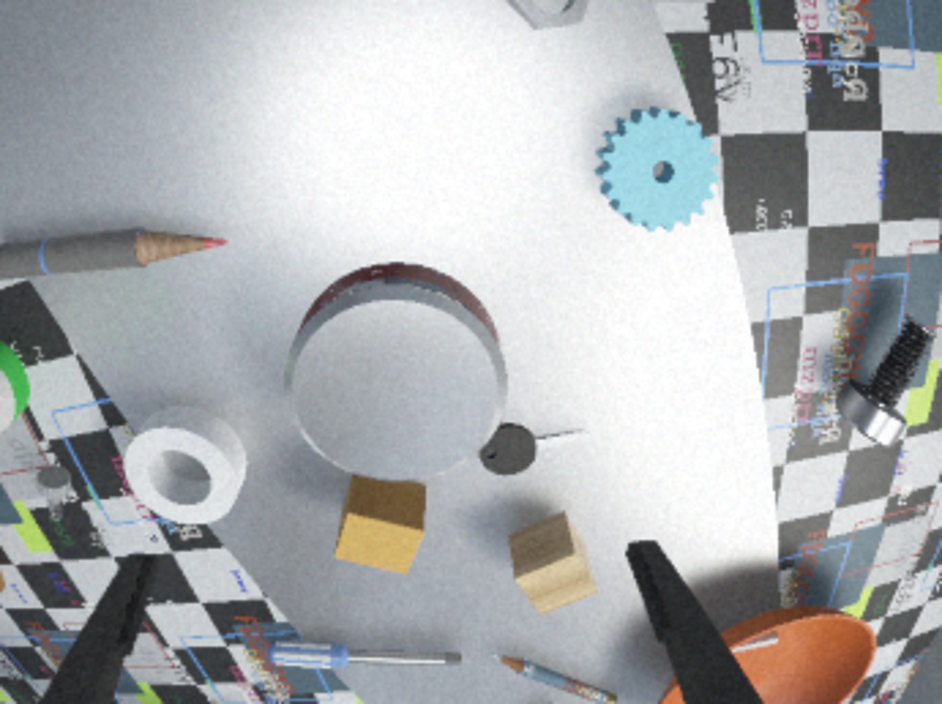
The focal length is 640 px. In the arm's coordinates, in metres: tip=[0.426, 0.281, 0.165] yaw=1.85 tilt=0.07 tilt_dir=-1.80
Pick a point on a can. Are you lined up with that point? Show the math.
Can: at (397, 372)
Spot straight below the gripper: (406, 351)
Offset right in the picture: about -0.002 m
Offset up in the picture: about -0.009 m
Picture right, in the arm's axes = (cos(yaw), sin(yaw)) = (cos(1.85), sin(1.85)) = (-0.276, 0.961)
Picture up, in the arm's axes = (-sin(yaw), cos(yaw)) = (-0.961, -0.276)
Move = offset right * picture right + offset up * picture up = -0.002 * (-0.276, 0.961) + (-0.009) * (-0.961, -0.276) = (0.009, 0.001) m
New position = tip + move = (0.426, 0.281) + (0.009, 0.001) = (0.435, 0.282) m
Length of the move = sqrt(0.009^2 + 0.001^2) = 0.009 m
Lined up (within 0.02 m)? 0.009 < 0.02, so yes
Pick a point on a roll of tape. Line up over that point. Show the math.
Roll of tape: at (173, 487)
Spot straight below the gripper: (406, 351)
Offset right in the picture: about -0.115 m
Offset up in the picture: about -0.085 m
Picture right, in the arm's axes = (cos(yaw), sin(yaw)) = (cos(1.85), sin(1.85)) = (-0.276, 0.961)
Picture up, in the arm's axes = (-sin(yaw), cos(yaw)) = (-0.961, -0.276)
Move = offset right * picture right + offset up * picture up = -0.115 * (-0.276, 0.961) + (-0.085) * (-0.961, -0.276) = (0.113, -0.087) m
New position = tip + move = (0.426, 0.281) + (0.113, -0.087) = (0.539, 0.194) m
Length of the move = sqrt(0.113^2 + (-0.087)^2) = 0.143 m
Lined up before the move (within 0.02 m)? 0.143 >= 0.02, so no
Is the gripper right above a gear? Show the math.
Gear: at (675, 176)
Spot straight below the gripper: (406, 351)
Offset right in the picture: about 0.100 m
Offset up in the picture: about 0.064 m
Picture right, in the arm's axes = (cos(yaw), sin(yaw)) = (cos(1.85), sin(1.85)) = (-0.276, 0.961)
Picture up, in the arm's axes = (-sin(yaw), cos(yaw)) = (-0.961, -0.276)
Move = offset right * picture right + offset up * picture up = 0.100 * (-0.276, 0.961) + 0.064 * (-0.961, -0.276) = (-0.089, 0.078) m
New position = tip + move = (0.426, 0.281) + (-0.089, 0.078) = (0.337, 0.359) m
Length of the move = sqrt((-0.089)^2 + 0.078^2) = 0.118 m
Lined up (within 0.02 m)? 0.118 >= 0.02, so no
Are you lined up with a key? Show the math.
Key: at (520, 448)
Spot straight below the gripper: (406, 351)
Offset right in the picture: about 0.050 m
Offset up in the picture: about -0.063 m
Picture right, in the arm's axes = (cos(yaw), sin(yaw)) = (cos(1.85), sin(1.85)) = (-0.276, 0.961)
Picture up, in the arm's axes = (-sin(yaw), cos(yaw)) = (-0.961, -0.276)
Move = offset right * picture right + offset up * picture up = 0.050 * (-0.276, 0.961) + (-0.063) * (-0.961, -0.276) = (0.047, 0.065) m
New position = tip + move = (0.426, 0.281) + (0.047, 0.065) = (0.473, 0.346) m
Length of the move = sqrt(0.047^2 + 0.065^2) = 0.080 m
Lined up (within 0.02 m)? 0.080 >= 0.02, so no
